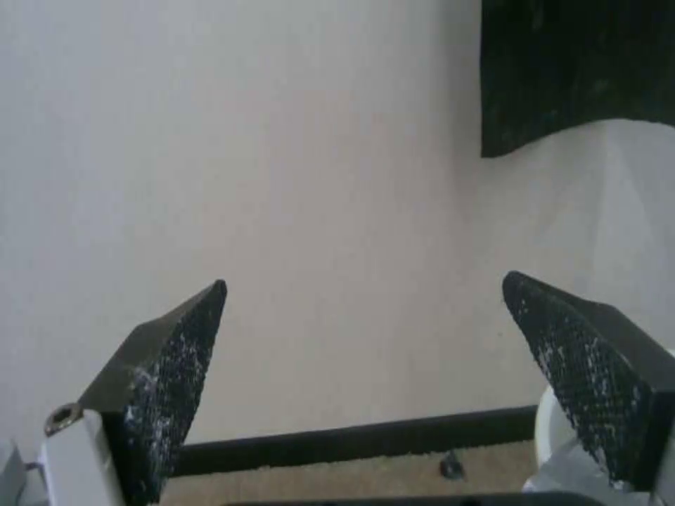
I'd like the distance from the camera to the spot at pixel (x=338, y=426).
61.3 cm
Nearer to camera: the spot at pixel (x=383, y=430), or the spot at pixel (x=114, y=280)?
the spot at pixel (x=114, y=280)
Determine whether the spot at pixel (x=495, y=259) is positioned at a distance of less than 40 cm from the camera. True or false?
false
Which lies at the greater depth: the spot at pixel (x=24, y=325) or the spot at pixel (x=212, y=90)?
the spot at pixel (x=24, y=325)
